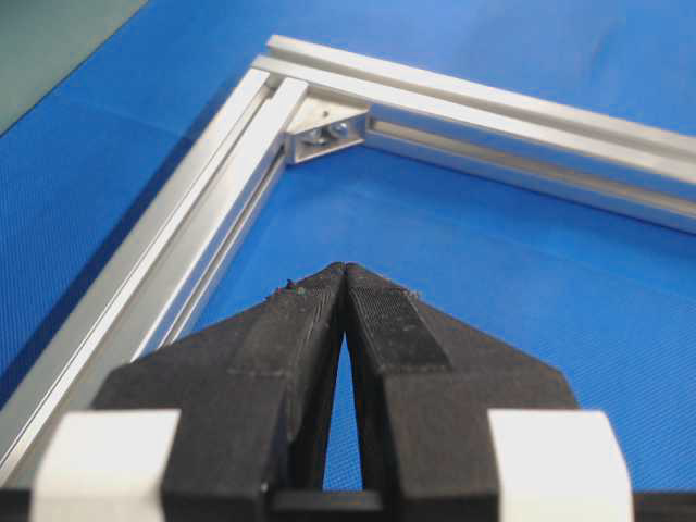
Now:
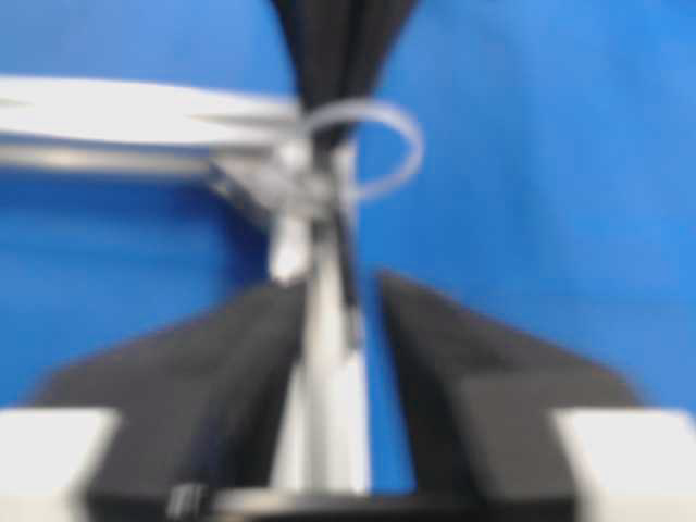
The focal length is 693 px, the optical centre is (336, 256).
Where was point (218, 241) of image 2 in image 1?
out of view
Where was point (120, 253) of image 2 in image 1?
[661, 292]
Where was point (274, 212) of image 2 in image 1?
out of view
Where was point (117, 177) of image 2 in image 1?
[653, 215]
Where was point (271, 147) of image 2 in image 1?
out of view
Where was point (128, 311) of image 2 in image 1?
[677, 352]
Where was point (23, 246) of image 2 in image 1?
[570, 263]
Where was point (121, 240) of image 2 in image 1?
[659, 279]
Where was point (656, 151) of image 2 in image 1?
out of view
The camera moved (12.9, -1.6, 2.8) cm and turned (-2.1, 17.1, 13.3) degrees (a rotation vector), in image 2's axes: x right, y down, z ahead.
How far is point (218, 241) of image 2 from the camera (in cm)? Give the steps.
In image 1: out of view, so can't triangulate
Depth by eye ≈ 28.9 cm
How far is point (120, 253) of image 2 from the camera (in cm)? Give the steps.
In image 1: (661, 292)
Lens distortion: small
With the camera's turn undone = (661, 292) rotated by (2.1, -17.1, -13.3) degrees = (432, 218)
Shift in x = 432 − 120 = 312 px
Pixels from centre = 432 − 336 = 96 px
Depth = (focal length × move right − pixels from centre × move ahead) / shift = (693 × 12.9 − 96 × 2.8) / 312 = (8939.7 − 268.8) / 312 = 8670.9 / 312 = 27.8 cm
